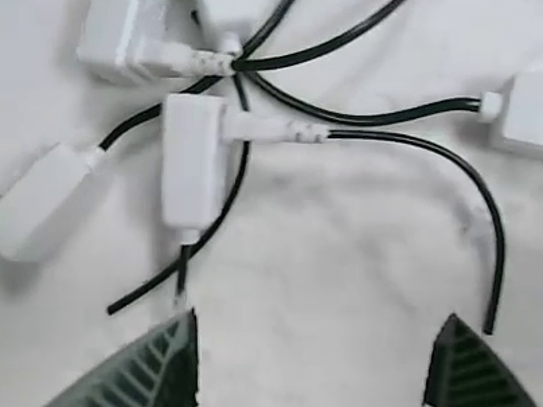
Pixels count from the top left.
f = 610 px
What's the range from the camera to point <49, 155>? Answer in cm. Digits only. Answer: 22.0
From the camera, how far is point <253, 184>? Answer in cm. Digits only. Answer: 22.7
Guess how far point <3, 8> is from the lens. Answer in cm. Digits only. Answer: 23.0
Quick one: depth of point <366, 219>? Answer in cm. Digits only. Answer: 22.9
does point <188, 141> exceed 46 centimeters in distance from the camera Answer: No.
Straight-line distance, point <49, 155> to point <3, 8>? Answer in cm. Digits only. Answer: 6.2
